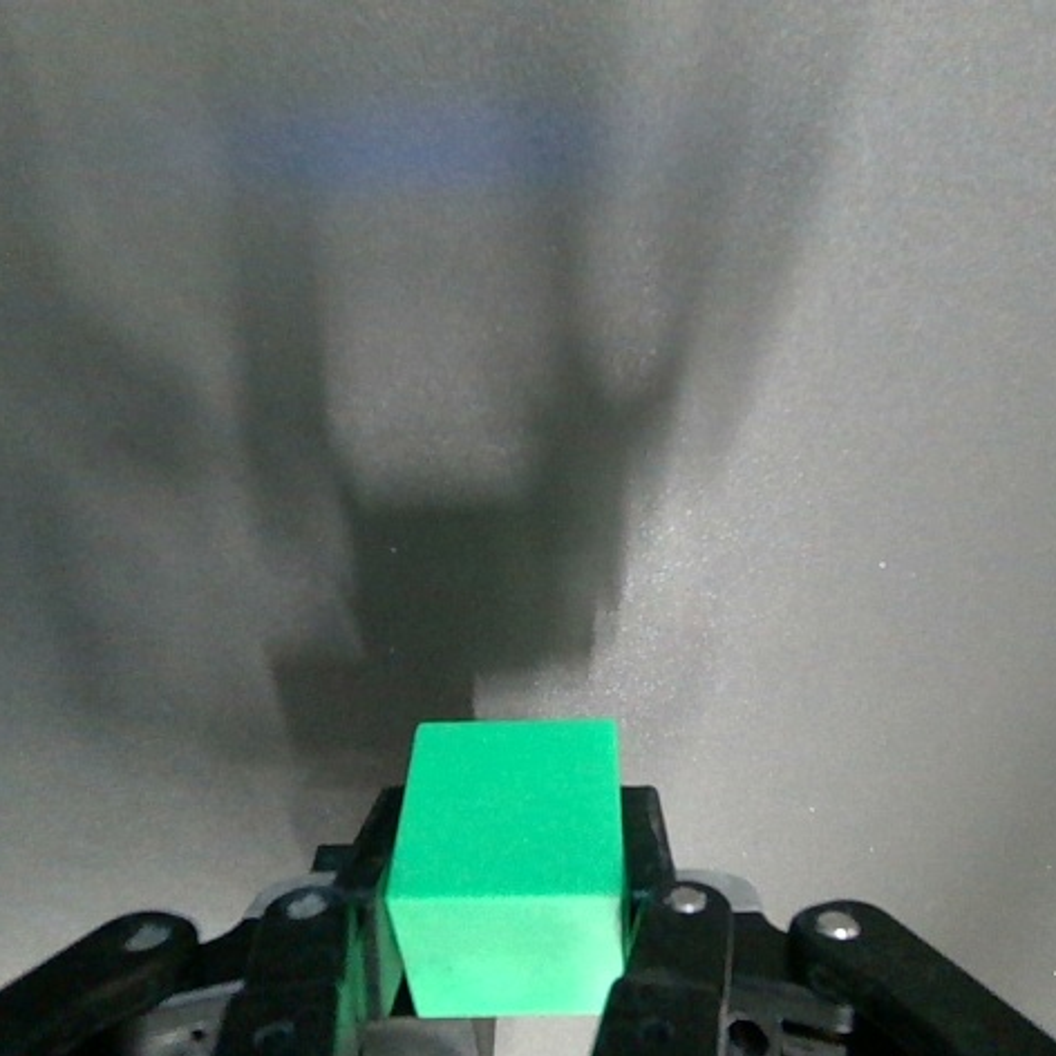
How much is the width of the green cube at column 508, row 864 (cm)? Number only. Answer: 3.5
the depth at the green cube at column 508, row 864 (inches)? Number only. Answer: 5.0
